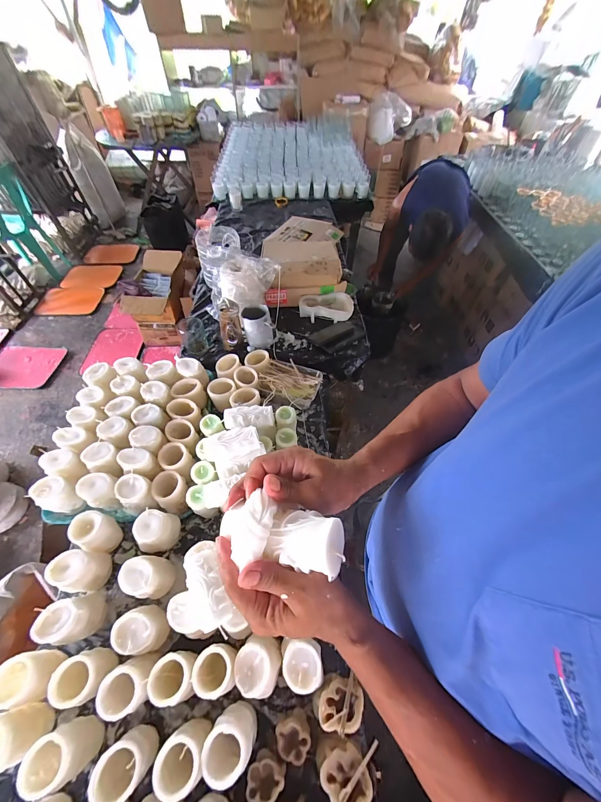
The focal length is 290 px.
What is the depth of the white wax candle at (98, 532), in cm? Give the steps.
Edges: (67, 533), (123, 533)
Physical size ≈ 11.5 cm
Apparent size = 123 - 67 = 56 px
Depth = focal length * physical size / apparent size = 290 * 11.5 / 56 = 59.6 cm
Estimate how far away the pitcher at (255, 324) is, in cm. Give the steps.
Edges: (257, 305), (257, 349)
Physical size ≈ 13.4 cm
Apparent size = 349 - 305 = 44 px
Depth = focal length * physical size / apparent size = 290 * 13.4 / 44 = 88.3 cm
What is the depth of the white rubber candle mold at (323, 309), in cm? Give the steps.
Edges: (299, 312), (354, 305)
Physical size ≈ 19.1 cm
Apparent size = sqrt((354 - 299)^2 + (312 - 305)^2) = 55 px
Depth = focal length * physical size / apparent size = 290 * 19.1 / 55 = 100.7 cm
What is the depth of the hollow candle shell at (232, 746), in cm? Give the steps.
Edges: (243, 701), (214, 789)
Physical size ≈ 13.9 cm
Apparent size = sqrt((243 - 214)^2 + (789 - 701)^2) = 93 px
Depth = focal length * physical size / apparent size = 290 * 13.9 / 93 = 43.3 cm
